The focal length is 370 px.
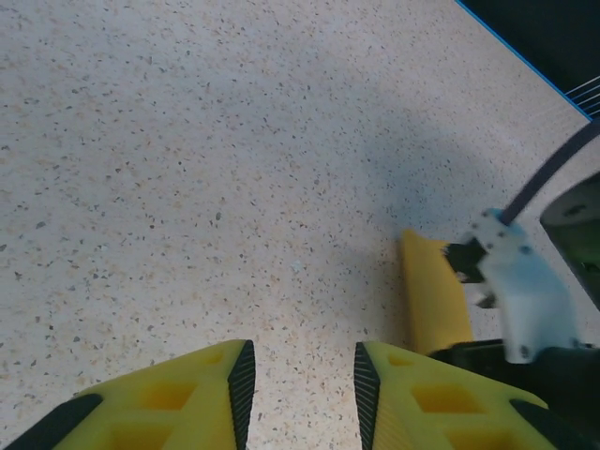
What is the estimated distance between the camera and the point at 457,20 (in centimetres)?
46.5

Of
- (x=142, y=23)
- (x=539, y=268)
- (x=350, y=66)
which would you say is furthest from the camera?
(x=350, y=66)

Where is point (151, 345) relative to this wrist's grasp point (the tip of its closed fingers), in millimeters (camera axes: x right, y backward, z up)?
(-82, -104, -32)

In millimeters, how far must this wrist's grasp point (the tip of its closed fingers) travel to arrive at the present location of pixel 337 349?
172

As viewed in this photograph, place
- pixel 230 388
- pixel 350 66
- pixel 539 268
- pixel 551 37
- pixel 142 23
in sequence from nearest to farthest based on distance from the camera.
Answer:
1. pixel 230 388
2. pixel 539 268
3. pixel 142 23
4. pixel 350 66
5. pixel 551 37

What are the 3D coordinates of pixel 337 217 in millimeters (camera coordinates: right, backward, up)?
(29, -284, 6)

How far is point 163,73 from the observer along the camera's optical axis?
0.795ft

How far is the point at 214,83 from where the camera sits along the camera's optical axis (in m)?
0.26

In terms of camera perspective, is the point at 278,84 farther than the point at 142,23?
Yes

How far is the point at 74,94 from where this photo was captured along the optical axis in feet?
0.69

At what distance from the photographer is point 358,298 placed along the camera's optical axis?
0.902 feet

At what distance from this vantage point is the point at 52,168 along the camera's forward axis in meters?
0.20

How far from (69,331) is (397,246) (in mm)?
238

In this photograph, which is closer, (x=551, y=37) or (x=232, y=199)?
(x=232, y=199)

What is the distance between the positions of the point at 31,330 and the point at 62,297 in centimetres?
1.9

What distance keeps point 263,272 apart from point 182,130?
107 millimetres

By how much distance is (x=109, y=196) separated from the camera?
206 millimetres

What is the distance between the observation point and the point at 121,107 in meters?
0.22

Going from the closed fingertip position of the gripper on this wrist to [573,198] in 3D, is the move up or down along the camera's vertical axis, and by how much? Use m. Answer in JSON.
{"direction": "up", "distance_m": 0.044}

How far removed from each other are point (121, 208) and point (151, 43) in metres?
0.12

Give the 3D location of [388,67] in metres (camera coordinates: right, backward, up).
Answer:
(0.089, -0.366, 0.158)

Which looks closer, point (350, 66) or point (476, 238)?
point (476, 238)

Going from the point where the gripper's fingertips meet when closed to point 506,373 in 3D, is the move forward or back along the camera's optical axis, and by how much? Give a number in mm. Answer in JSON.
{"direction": "forward", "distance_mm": 80}

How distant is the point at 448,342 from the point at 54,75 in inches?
13.13

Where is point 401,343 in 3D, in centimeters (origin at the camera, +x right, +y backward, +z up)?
(8.0, -28.4, -9.3)

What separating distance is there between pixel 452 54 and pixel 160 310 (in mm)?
432

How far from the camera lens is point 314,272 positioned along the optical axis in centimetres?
26.1
